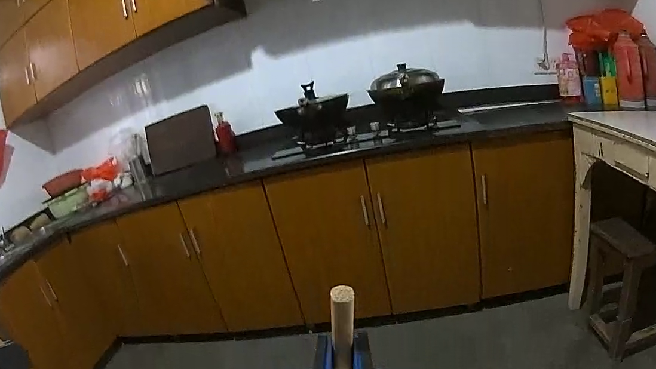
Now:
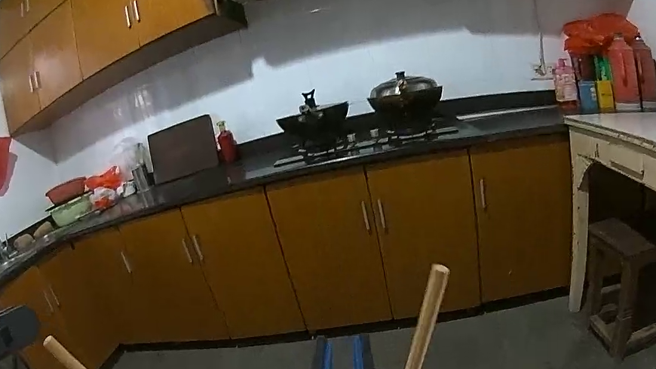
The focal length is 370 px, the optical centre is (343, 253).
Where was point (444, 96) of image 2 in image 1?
[446, 89]
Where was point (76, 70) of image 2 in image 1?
[72, 62]
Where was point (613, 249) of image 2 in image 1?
[615, 250]
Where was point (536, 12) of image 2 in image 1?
[541, 6]
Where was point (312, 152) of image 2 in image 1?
[311, 144]
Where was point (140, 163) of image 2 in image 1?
[137, 154]
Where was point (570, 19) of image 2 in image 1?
[575, 14]
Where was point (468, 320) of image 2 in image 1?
[467, 316]
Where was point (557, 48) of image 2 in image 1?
[561, 42]
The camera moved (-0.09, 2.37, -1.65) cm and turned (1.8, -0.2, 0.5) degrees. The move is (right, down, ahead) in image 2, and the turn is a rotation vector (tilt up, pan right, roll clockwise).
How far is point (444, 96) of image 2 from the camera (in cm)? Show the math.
In image 1: (446, 89)
Lens distortion: too large to triangulate
Estimated depth ~ 164.7 cm
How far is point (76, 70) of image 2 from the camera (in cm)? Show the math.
In image 1: (72, 62)
Lens distortion: too large to triangulate
Estimated depth ~ 136.0 cm
